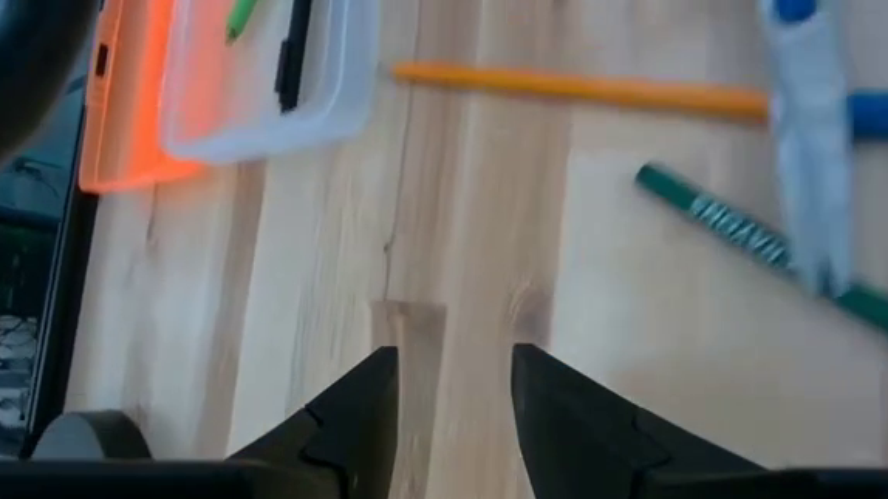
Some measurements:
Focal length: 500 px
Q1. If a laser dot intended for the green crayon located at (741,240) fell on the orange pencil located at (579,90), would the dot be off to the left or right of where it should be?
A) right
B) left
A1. B

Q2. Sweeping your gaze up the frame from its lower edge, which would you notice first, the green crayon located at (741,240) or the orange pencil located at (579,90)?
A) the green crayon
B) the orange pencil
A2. A

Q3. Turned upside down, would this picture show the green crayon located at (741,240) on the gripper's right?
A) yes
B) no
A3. B

